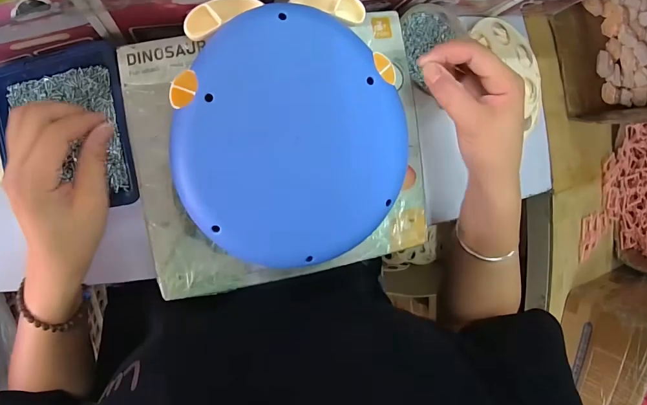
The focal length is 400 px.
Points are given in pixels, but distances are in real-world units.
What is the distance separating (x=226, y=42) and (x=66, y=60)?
5.40 inches

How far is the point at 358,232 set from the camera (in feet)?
0.83

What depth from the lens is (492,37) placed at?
0.38m

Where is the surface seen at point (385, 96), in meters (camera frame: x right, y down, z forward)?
(0.040, -0.064, 0.240)

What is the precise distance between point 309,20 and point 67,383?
325mm

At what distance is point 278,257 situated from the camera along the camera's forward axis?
0.24 m

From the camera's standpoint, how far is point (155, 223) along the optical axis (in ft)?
0.82

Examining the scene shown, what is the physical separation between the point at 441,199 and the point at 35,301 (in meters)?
0.37

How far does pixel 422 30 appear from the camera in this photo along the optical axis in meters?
0.33

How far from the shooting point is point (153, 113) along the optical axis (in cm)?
23.9

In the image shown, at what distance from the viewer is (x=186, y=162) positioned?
21.8 cm

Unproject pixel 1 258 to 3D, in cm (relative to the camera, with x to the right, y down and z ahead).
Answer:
(-28.8, 6.1, 27.5)

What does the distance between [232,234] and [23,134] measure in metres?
0.14

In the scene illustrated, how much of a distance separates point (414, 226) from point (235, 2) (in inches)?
8.28

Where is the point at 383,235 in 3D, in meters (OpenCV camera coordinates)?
(0.047, 0.026, 0.307)

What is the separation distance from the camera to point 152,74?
0.23 metres

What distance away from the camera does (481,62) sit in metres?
0.23
